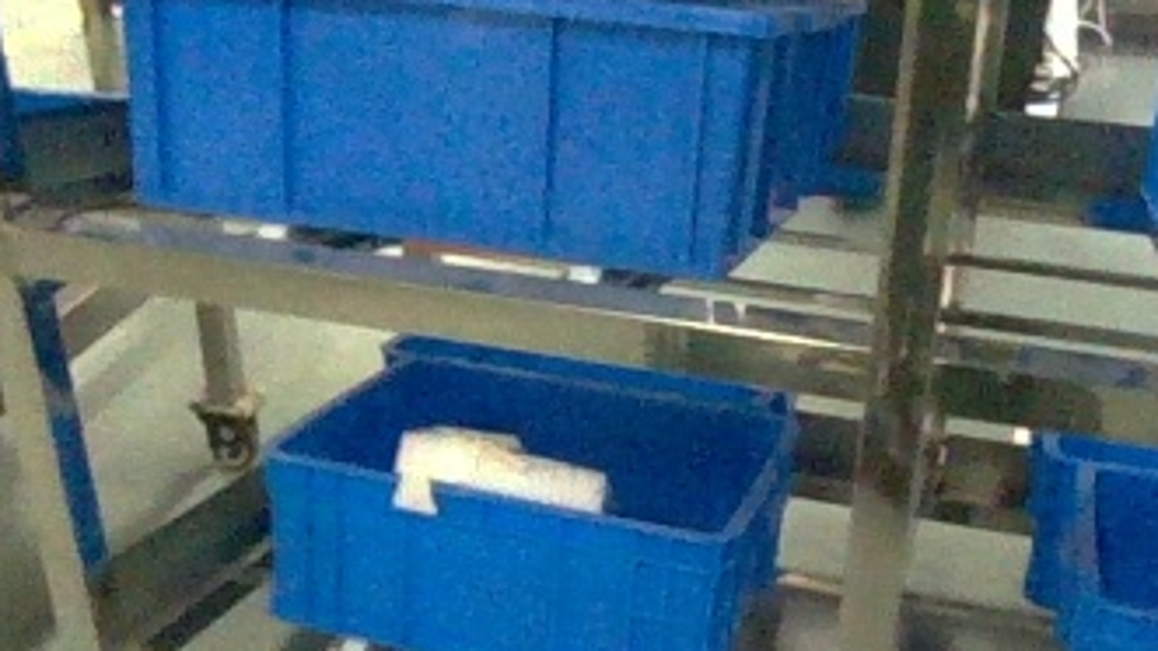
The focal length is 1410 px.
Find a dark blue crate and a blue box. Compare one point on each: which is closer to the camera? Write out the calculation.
Dark blue crate: pixel (582, 120), depth ≈ 90.5 cm
Blue box: pixel (620, 603), depth ≈ 114.9 cm
Compare the depths: 90.5 < 114.9
Closer: dark blue crate
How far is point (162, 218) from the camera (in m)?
1.031
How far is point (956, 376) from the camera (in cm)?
84.3
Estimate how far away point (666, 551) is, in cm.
111.6
